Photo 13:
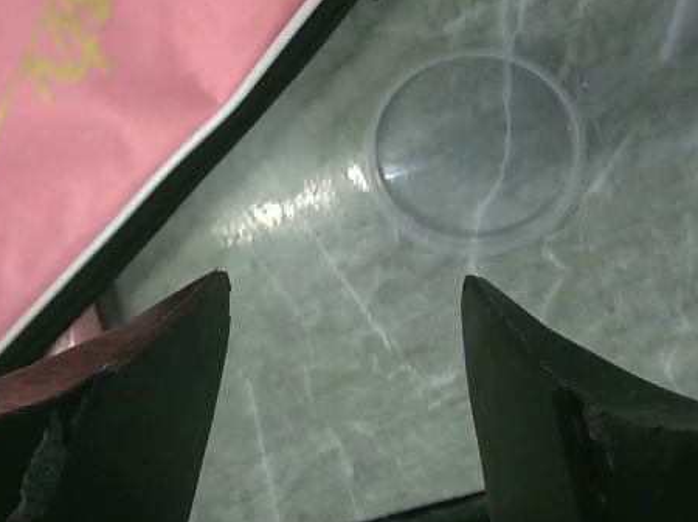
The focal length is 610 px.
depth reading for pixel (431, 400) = 9 in
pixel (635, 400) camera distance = 3 in
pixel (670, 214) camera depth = 7 in
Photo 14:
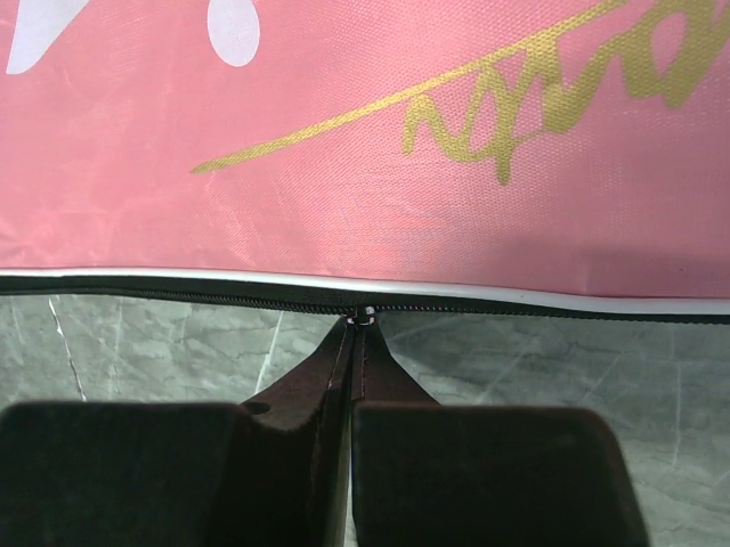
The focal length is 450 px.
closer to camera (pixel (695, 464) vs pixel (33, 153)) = pixel (695, 464)
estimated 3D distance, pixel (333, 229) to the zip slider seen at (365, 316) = 1 in
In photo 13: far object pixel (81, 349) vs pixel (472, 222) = pixel (472, 222)
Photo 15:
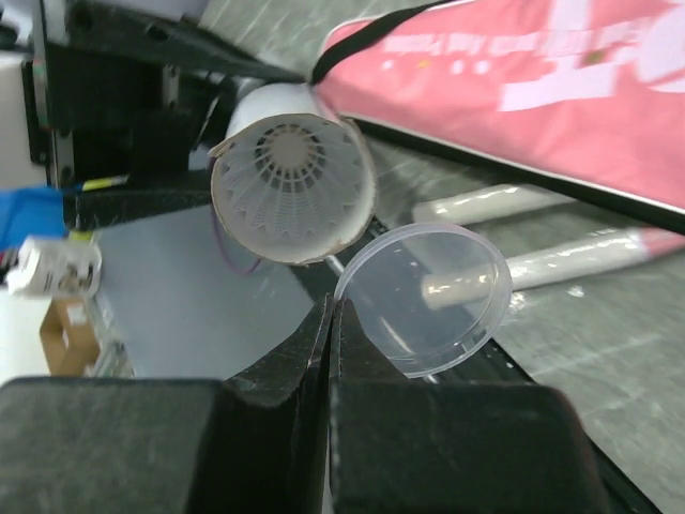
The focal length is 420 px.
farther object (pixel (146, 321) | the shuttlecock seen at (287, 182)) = pixel (146, 321)
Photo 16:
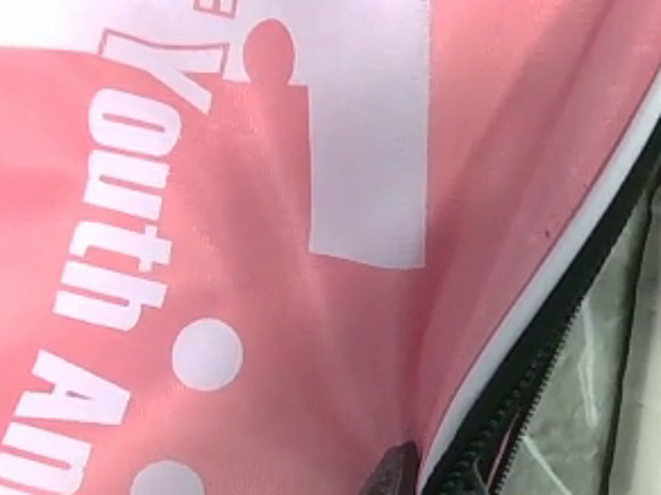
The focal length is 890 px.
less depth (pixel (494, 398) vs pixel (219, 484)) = pixel (494, 398)
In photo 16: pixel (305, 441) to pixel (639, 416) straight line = 3 in
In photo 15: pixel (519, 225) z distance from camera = 14 in
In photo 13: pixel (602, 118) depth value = 7 in
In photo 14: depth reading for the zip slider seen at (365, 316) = 5 in
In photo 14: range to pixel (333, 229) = 5 in
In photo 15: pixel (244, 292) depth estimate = 22 in
